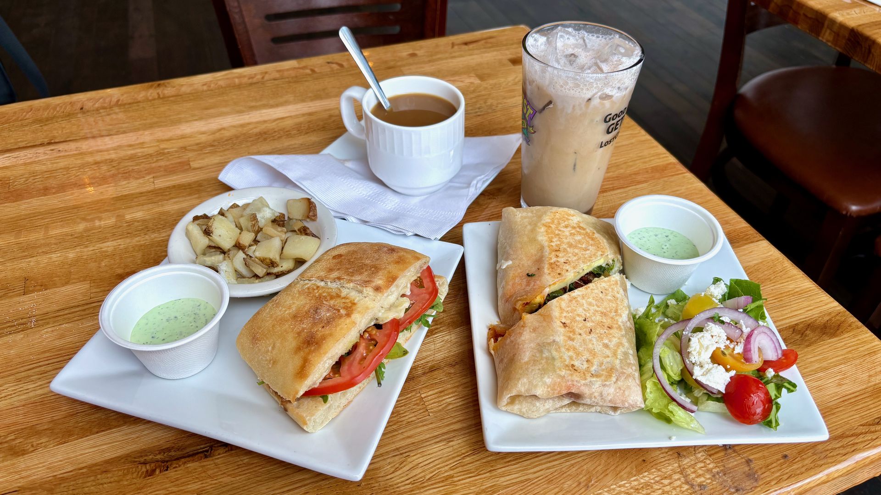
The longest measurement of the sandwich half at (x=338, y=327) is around 13 centimetres.
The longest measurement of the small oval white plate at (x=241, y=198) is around 12 centimetres.
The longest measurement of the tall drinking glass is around 13 centimetres.
